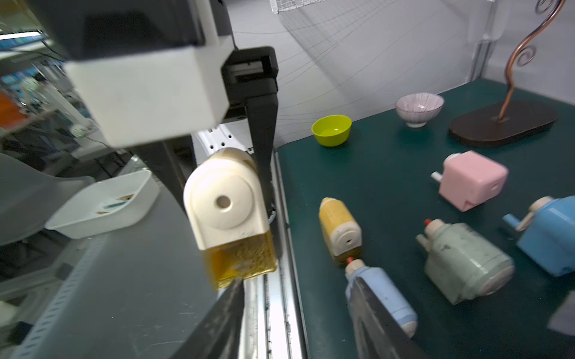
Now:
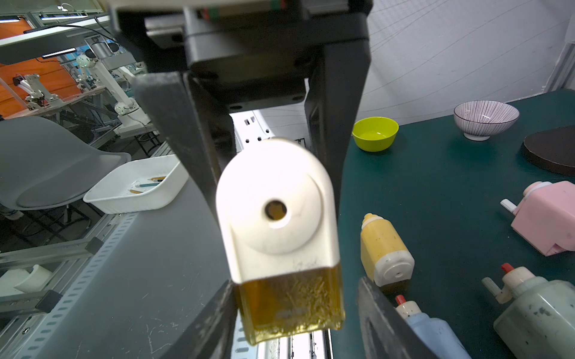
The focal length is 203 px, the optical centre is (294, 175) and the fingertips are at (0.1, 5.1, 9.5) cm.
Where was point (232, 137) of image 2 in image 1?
[192, 150]
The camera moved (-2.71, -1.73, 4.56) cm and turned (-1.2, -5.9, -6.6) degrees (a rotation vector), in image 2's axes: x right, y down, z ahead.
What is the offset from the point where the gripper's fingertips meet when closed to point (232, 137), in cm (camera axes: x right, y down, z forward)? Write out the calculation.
Same point in image 1: (192, 150)
Lens distortion: small, but non-square pixels can throw off triangulation
Depth ≈ 12.1 cm
Right of the camera ≈ -3.7 cm
Down from the camera ≈ -2.1 cm
From the fingertips = (right, down, depth) - fingertips = (-3.7, -2.1, 12.1) - (0.1, 5.1, 9.5) = (-3.8, -7.2, 2.6) cm
Would the fingertips close on that exact spot? no
